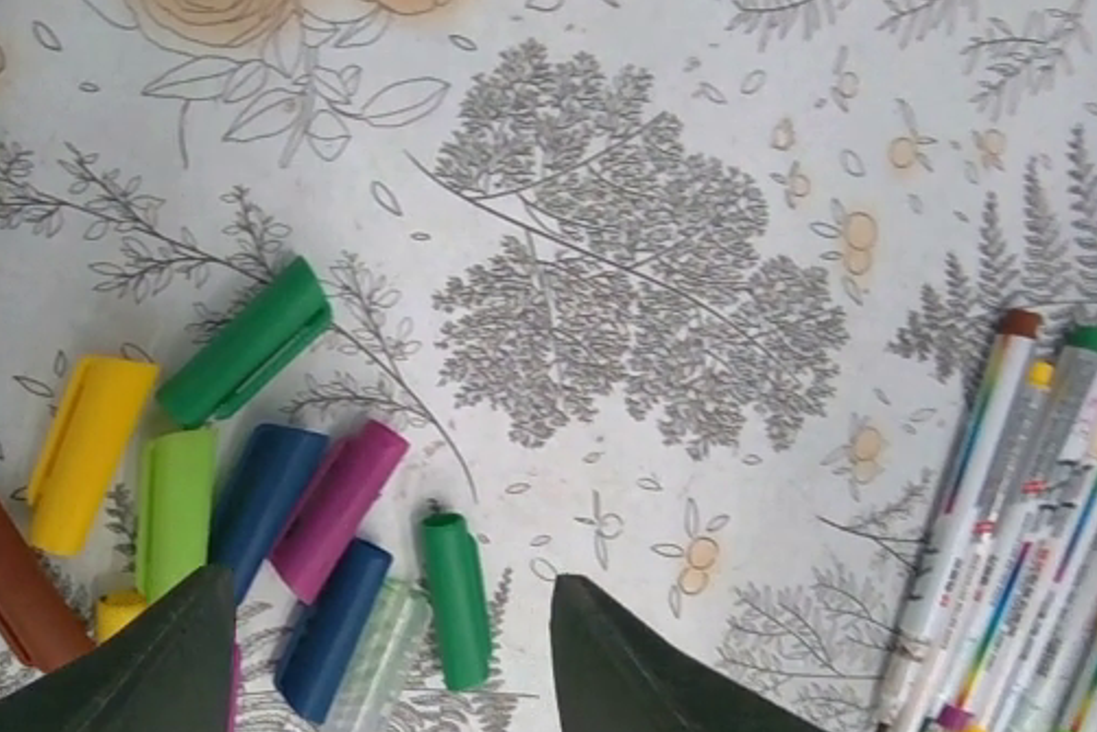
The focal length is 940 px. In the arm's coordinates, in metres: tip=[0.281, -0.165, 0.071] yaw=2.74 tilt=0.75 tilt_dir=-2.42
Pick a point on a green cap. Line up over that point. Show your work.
Green cap: pixel (282, 320)
Going straight down, the gripper lands at: (305, 510)
Offset right in the picture ≈ -0.004 m
Offset up in the picture ≈ 0.041 m
Picture right, in the arm's axes = (cos(yaw), sin(yaw)) = (cos(2.74), sin(2.74)) = (-0.920, 0.391)
Picture up, in the arm's axes = (-sin(yaw), cos(yaw)) = (-0.391, -0.920)
Move = offset right · picture right + offset up · picture up = -0.004 · (-0.920, 0.391) + 0.041 · (-0.391, -0.920) = (-0.012, -0.039) m
New position = tip + move = (0.281, -0.165) + (-0.012, -0.039) = (0.269, -0.204) m
Distance to move = √((-0.012)² + (-0.039)²) = 0.041 m
Lined up before moving (within 0.02 m)? 0.041 ≥ 0.02, so no
